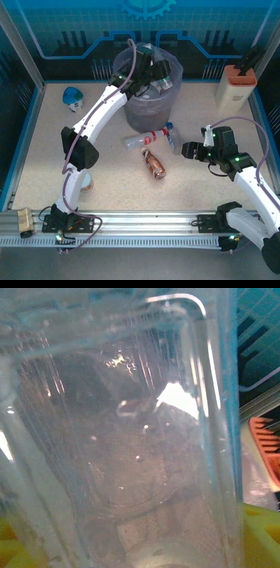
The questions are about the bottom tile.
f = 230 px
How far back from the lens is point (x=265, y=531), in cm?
6.2 cm
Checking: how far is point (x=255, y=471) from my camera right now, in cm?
36.6 cm
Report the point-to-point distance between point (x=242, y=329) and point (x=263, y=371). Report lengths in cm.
17.0 cm
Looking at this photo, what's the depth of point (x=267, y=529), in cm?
6.6 cm
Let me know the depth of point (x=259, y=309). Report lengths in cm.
34.4 cm
